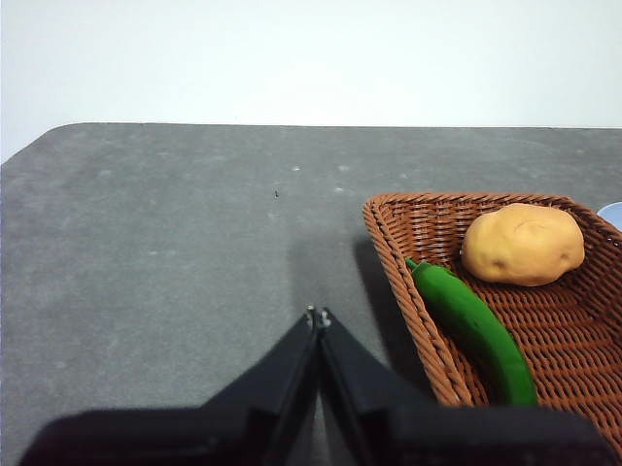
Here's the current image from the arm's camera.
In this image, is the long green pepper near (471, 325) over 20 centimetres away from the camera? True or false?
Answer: true
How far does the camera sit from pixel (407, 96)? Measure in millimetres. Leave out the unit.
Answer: 766
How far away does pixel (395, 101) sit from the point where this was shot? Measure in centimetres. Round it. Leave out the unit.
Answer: 77
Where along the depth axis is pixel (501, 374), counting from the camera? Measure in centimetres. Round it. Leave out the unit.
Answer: 25
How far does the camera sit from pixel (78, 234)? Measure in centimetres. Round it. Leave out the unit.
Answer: 42
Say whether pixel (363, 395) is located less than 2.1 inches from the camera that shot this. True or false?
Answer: false
